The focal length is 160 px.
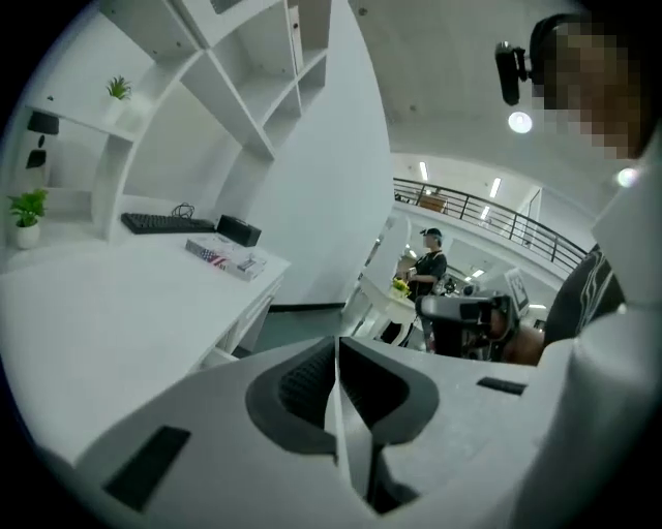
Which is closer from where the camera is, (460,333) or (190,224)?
(460,333)

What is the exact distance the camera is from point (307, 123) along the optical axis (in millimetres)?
798

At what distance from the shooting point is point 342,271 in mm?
2297

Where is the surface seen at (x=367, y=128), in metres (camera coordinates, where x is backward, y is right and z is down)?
(-1.266, 0.352, -1.354)

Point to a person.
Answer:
(426, 268)

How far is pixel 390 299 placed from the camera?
1466mm

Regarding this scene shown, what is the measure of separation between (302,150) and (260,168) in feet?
1.080

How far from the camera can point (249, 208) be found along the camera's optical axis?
0.807 metres

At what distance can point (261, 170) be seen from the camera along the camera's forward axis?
771 millimetres

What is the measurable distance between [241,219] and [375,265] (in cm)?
163.9

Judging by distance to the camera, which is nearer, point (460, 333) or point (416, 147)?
point (460, 333)

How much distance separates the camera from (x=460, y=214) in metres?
3.371

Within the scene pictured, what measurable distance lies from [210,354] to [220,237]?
571 millimetres

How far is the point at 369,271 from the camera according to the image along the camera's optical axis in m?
2.103

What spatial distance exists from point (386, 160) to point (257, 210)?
6.071ft

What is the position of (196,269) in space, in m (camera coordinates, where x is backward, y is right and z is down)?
(-0.336, -0.362, 0.017)

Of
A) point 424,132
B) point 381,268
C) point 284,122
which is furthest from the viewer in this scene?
point 424,132

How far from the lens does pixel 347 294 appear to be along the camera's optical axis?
2.877 metres
